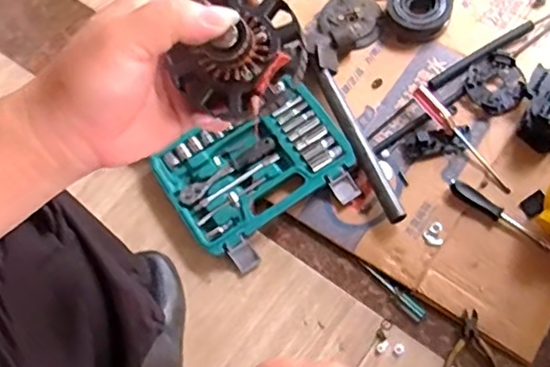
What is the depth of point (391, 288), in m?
0.786
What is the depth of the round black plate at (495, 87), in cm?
88.7
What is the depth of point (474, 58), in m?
0.906
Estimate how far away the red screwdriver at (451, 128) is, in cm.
83.9
